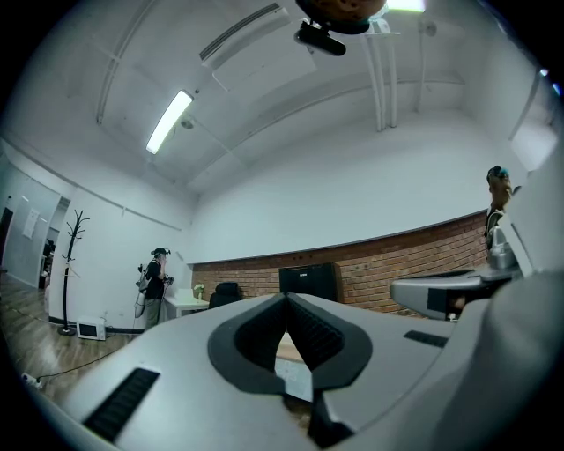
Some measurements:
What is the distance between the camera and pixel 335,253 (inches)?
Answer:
Maybe 50.5 in.
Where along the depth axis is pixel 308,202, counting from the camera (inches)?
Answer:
58.0 in, roughly.
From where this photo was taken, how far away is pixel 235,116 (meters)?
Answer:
Roughly 1.597 m from the viewpoint.
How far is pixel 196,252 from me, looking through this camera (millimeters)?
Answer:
Somewhere near 2300 mm.
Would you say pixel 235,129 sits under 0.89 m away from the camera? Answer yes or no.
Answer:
no
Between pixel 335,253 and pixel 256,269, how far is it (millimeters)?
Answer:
It comes to 996 mm.
